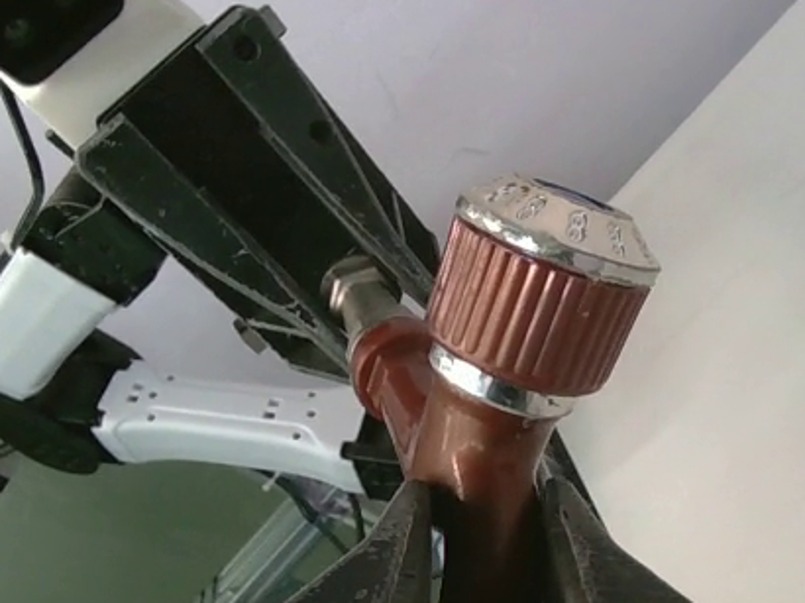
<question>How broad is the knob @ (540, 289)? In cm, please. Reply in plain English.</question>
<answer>To fit around the knob @ (540, 289), the fingers should spread 3.4 cm.</answer>
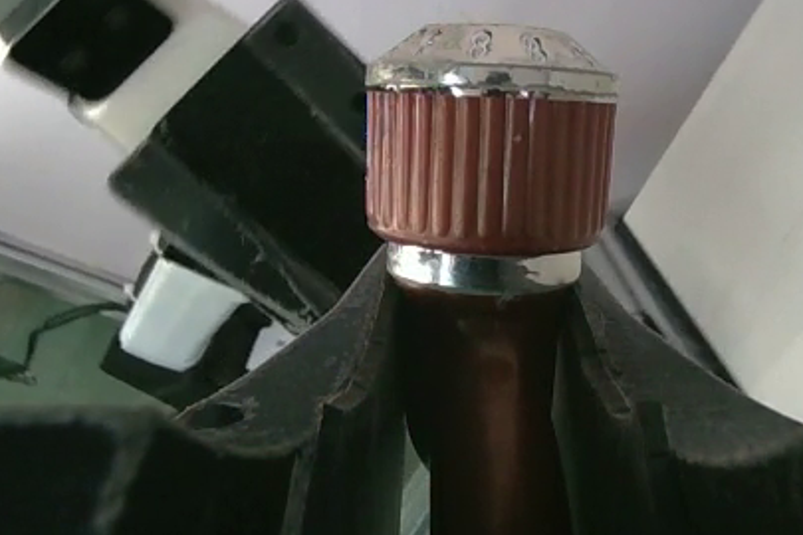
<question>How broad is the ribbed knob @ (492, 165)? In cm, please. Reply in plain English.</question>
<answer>To fit around the ribbed knob @ (492, 165), the fingers should spread 3.8 cm.</answer>
